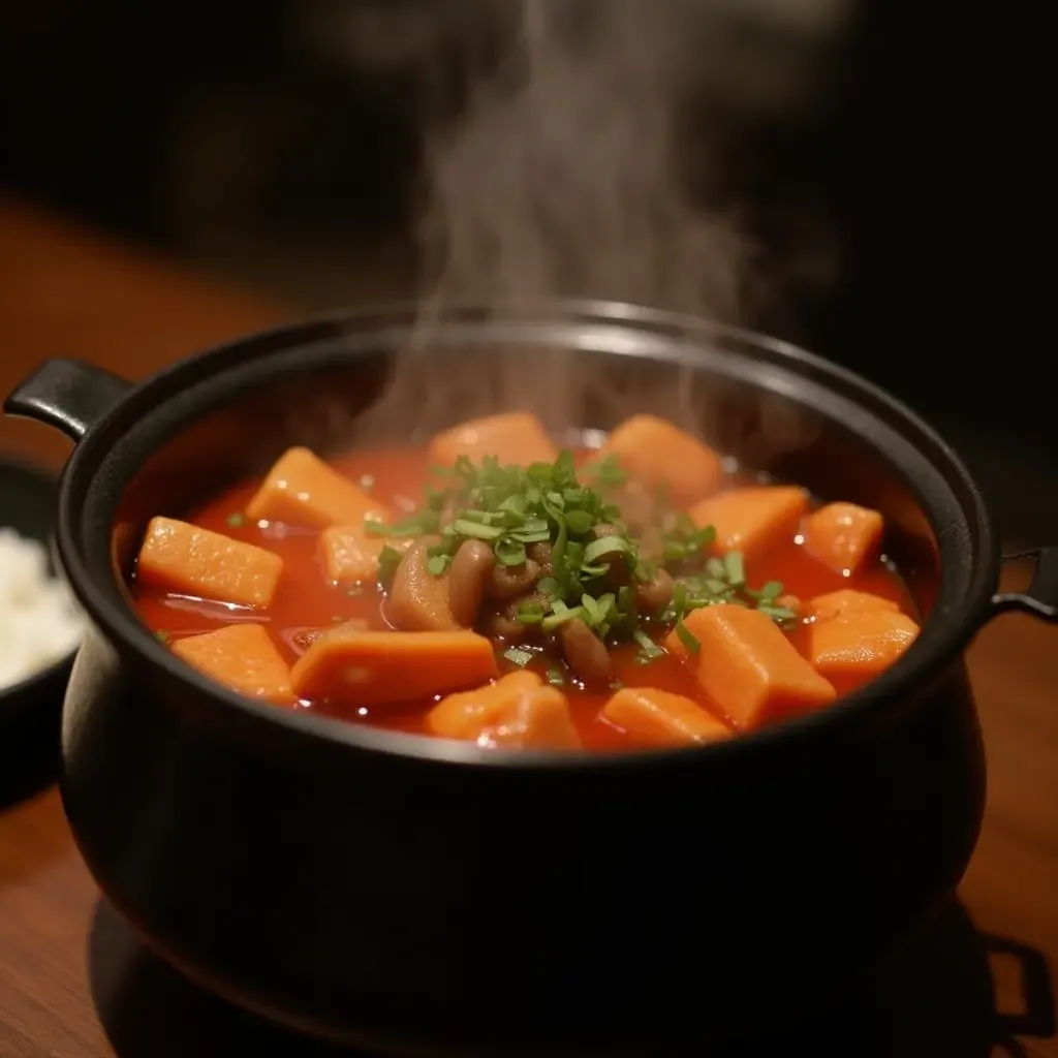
distance from the carrot cube at (x=393, y=665) to the stew at (x=530, y=587) is roughly 5 centimetres
The scene depth at the stew at (x=530, y=587) is 49 centimetres.
